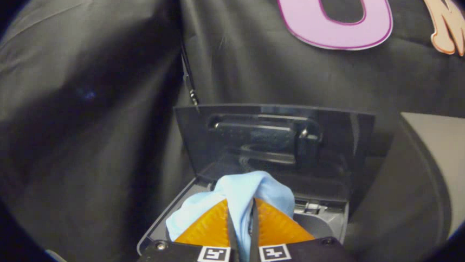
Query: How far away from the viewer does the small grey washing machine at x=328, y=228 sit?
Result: I'd estimate 218 millimeters.
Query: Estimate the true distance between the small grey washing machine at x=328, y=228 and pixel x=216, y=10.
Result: approx 599 millimeters
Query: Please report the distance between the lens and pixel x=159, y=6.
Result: Roughly 321 millimeters from the viewpoint.
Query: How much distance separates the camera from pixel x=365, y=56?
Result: Depth: 278 millimeters.
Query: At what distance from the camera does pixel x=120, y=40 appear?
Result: About 295 millimeters from the camera.
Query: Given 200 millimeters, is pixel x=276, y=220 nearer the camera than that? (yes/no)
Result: yes
